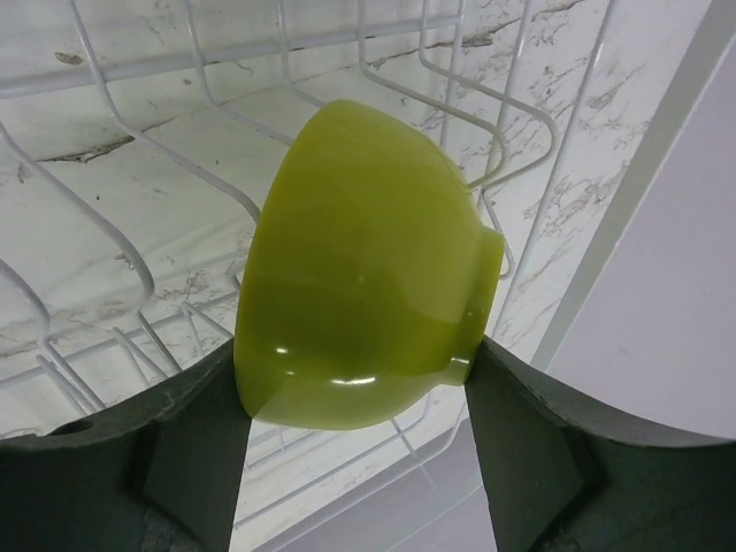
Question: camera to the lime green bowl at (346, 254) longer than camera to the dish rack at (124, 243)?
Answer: no

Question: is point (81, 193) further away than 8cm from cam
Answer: yes

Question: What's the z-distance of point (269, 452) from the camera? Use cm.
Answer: 39.1cm

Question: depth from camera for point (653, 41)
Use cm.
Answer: 29.8cm

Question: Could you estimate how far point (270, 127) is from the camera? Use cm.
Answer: 19.7cm

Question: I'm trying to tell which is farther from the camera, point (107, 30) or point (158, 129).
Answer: point (158, 129)

